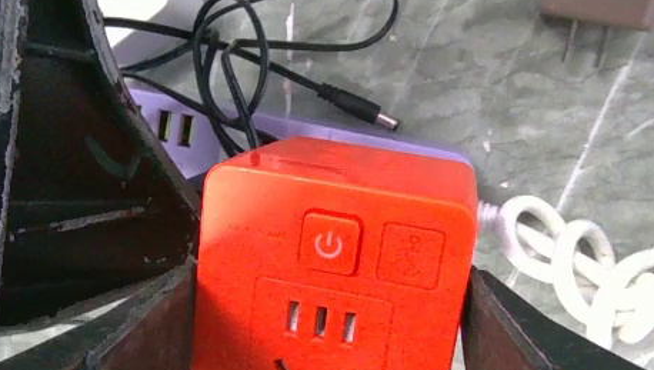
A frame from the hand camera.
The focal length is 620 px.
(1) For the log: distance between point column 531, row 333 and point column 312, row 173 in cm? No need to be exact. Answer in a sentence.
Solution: My estimate is 6cm.
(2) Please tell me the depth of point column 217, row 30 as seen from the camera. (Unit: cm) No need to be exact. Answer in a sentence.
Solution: Point column 217, row 30 sits about 25cm away.
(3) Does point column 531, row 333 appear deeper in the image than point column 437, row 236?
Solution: No
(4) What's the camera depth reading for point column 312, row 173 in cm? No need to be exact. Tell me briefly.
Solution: 13cm from the camera.
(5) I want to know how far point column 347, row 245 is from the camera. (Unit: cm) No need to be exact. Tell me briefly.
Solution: Maybe 13cm.
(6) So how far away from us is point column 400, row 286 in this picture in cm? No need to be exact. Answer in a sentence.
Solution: The depth is 13cm.
